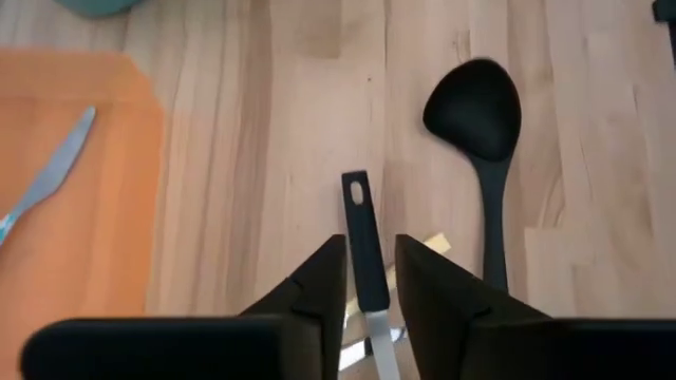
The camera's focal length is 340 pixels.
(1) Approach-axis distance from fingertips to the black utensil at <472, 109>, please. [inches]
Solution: 8.6 inches
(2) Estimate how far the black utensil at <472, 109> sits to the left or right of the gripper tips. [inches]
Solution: 4.3 inches to the right
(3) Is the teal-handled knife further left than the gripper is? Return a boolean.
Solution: True
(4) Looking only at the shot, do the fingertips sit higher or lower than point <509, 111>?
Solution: Lower
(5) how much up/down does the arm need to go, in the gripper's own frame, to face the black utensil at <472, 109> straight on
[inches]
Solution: 0.9 inches up
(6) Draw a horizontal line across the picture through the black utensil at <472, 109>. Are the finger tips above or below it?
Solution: Below
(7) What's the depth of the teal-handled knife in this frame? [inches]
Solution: 11.6 inches
